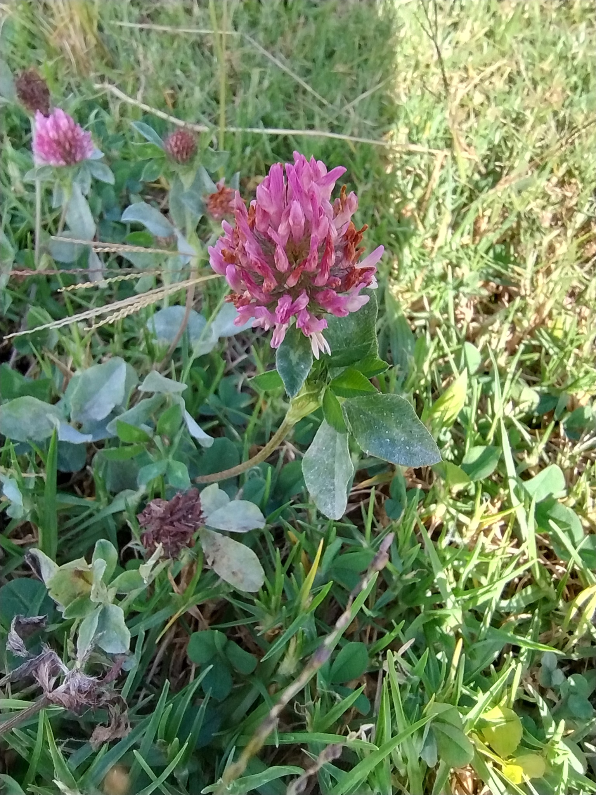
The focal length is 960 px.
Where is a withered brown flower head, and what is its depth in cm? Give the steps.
Position in the image: (171, 522)
Endpoints: (144, 547), (199, 496)
Apparent span = sqrt((199 - 144)^2 + (547 - 496)^2) = 75 px
Real span ≈ 1.5 cm
Depth = focal length * real span / apparent span = 960 * 1.5 / 75 = 19.2 cm
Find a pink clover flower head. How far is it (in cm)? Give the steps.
Position in the image: (295, 252)
Endpoints: (277, 346), (298, 153)
Apparent span = sqrt((298 - 277)^2 + (346 - 153)^2) = 194 px
Real span ≈ 3.5 cm
Depth = focal length * real span / apparent span = 960 * 3.5 / 194 = 17.3 cm
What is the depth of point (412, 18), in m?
0.34
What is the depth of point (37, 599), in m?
0.21
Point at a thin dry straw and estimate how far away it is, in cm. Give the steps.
Position in the image: (263, 130)
Endpoints: (97, 83), (473, 159)
Apparent span = sqrt((473 - 97)^2 + (159 - 83)^2) = 384 px
Real span ≈ 11.9 cm
Depth = focal length * real span / apparent span = 960 * 11.9 / 384 = 29.8 cm
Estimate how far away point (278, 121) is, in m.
0.31
